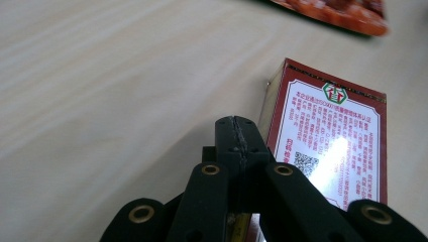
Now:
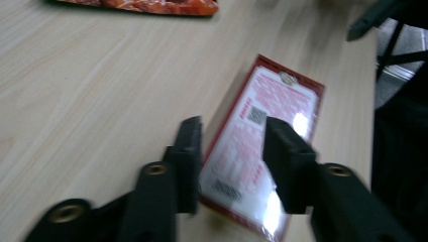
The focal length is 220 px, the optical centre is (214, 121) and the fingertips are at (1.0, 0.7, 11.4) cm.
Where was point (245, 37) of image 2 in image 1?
[411, 80]
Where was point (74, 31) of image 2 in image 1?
[209, 15]
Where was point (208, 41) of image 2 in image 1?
[364, 72]
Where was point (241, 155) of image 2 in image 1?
out of view
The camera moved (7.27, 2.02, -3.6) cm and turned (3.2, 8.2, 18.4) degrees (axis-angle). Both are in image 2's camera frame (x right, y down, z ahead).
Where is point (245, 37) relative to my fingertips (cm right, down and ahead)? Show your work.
Match in image 1: (411, 80)
Lens distortion: small
Corrected for the turn = (411, 80) rotated by (-3.2, -8.2, -18.4) degrees = (341, 47)
Disparity in x = 341 − 245 = 96 px
Pixels from centre = 341 − 214 = 127 px
Depth = (focal length × move right − pixels from centre × move ahead) / disparity = (220 × 7.27 − 127 × (-3.6)) / 96 = (1599.4 − (-457.2)) / 96 = 2056.6 / 96 = 21.4 cm
Right of the camera = (x − centre x) × depth / focal length = (245 − 214) × 21.4 / 220 = 3.0 cm
Down from the camera = (y − centre y) × depth / focal length = (37 − 121) × 21.4 / 220 = -8.2 cm
From the fingertips = (right, down, depth) − fingertips = (3.0, -8.2, 21.4) − (1.0, 0.7, 11.4) = (2.0, -8.9, 10.0) cm
Would the fingertips close on that exact spot? no
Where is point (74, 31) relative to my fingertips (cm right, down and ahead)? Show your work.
Match in image 1: (209, 15)
Lens distortion: small
Corrected for the turn = (209, 15) rotated by (-3.2, -8.2, -18.4) degrees = (147, 39)
Disparity in x = 147 − 74 = 73 px
Pixels from centre = 147 − 214 = -67 px
Depth = (focal length × move right − pixels from centre × move ahead) / disparity = (220 × 7.27 − (-67) × (-3.6)) / 73 = (1599.4 − 241.2) / 73 = 1358.2 / 73 = 18.6 cm
Right of the camera ≈ -12.0 cm
Down from the camera ≈ -7.7 cm
From the fingertips = (right, down, depth) − fingertips = (-12.0, -7.7, 18.6) − (1.0, 0.7, 11.4) = (-13.0, -8.4, 7.2) cm
Would the fingertips close on that exact spot? no
